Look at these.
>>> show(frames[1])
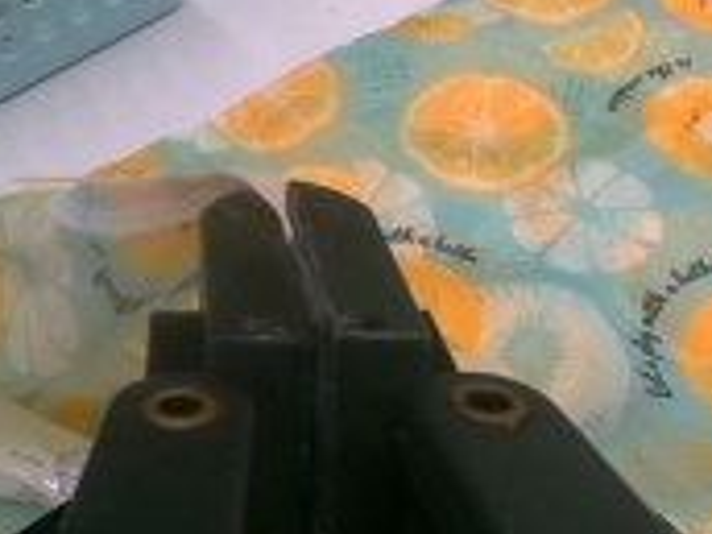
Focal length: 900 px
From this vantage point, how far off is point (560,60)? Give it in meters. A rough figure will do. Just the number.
0.31
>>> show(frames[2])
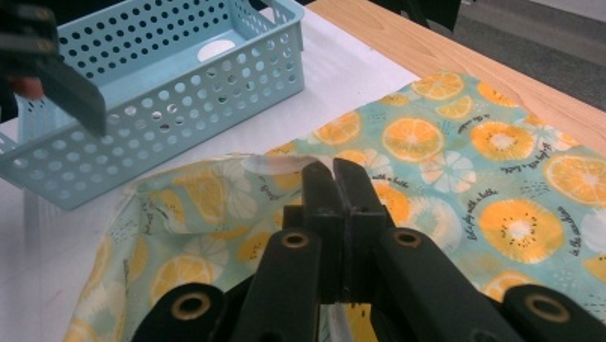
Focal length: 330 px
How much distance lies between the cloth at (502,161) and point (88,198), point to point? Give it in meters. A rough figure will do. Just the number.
0.36
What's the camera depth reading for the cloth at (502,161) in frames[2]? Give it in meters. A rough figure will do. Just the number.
0.26
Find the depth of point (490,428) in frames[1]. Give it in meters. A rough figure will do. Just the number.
0.07
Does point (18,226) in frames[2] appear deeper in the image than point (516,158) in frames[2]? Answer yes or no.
yes
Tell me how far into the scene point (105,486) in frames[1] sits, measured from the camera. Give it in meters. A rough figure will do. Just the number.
0.06
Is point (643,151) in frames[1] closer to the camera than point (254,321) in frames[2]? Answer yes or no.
no
